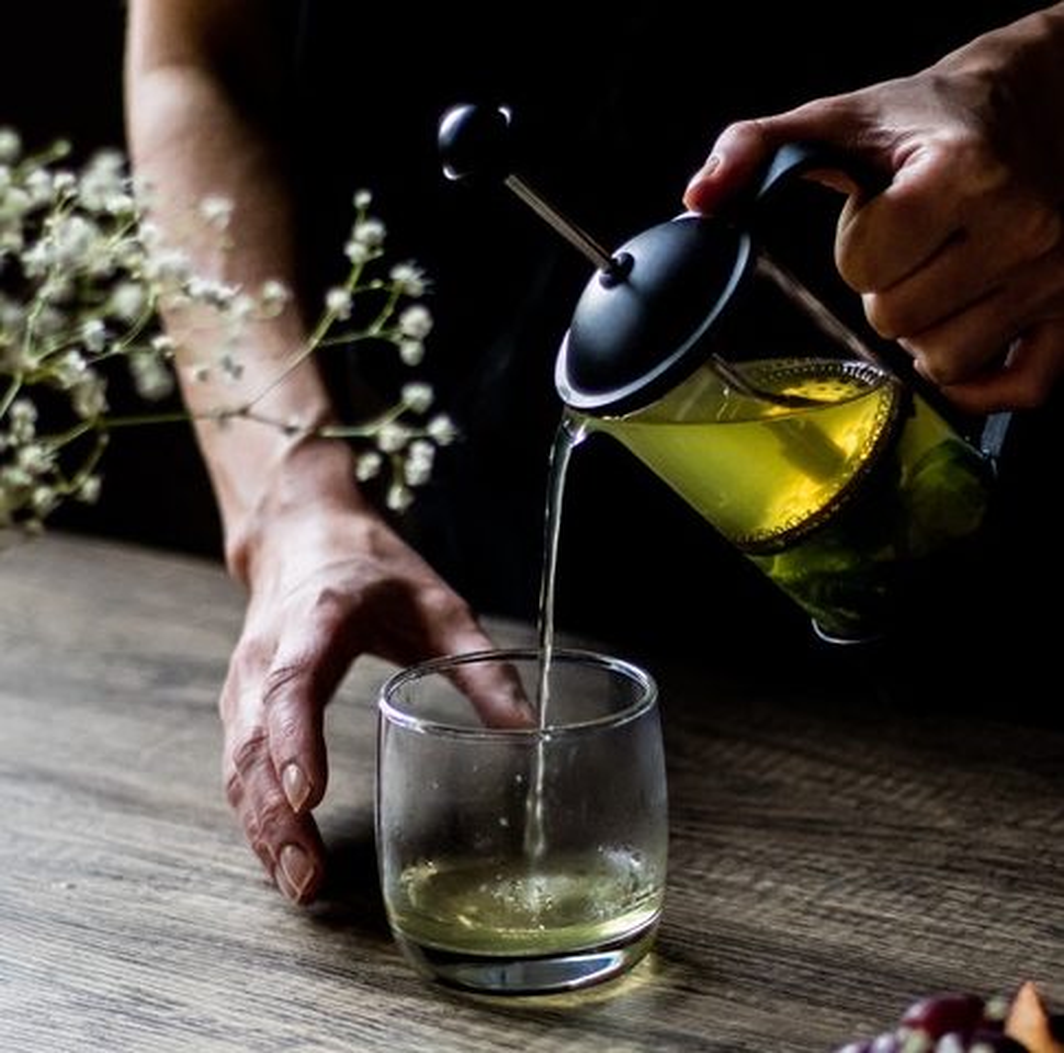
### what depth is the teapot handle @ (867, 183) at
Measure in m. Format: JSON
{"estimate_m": 0.976}

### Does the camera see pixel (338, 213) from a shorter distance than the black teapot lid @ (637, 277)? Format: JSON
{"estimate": false}

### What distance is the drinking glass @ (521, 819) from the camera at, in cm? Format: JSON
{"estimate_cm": 95.7}

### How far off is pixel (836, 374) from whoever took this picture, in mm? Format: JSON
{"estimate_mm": 990}

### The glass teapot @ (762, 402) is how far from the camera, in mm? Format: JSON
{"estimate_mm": 955}

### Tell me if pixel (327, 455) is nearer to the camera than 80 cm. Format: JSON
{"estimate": false}

